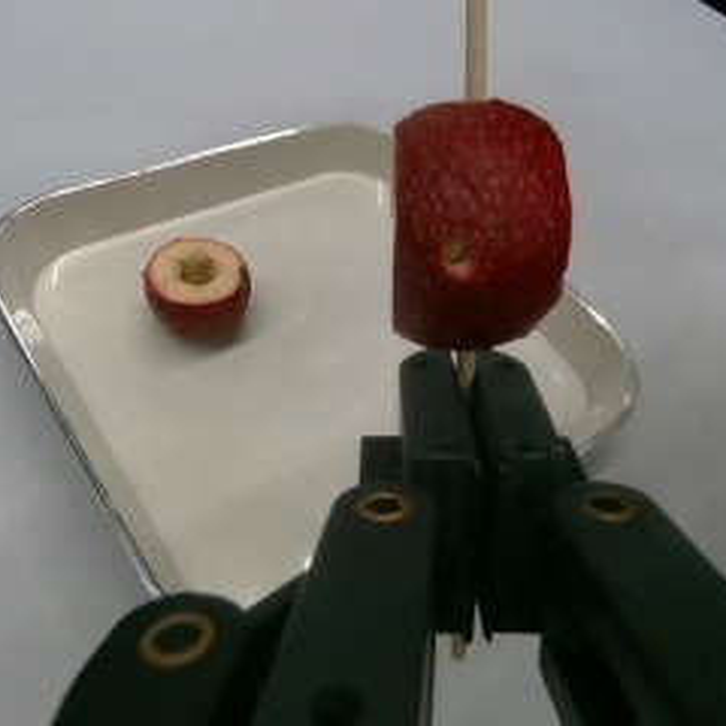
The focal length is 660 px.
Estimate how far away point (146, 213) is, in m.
0.213
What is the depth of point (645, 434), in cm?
20.7
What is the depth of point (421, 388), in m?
0.094
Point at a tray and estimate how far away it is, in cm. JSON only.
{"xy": [213, 431], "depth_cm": 17.5}
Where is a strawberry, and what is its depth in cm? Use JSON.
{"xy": [482, 173], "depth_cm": 8.0}
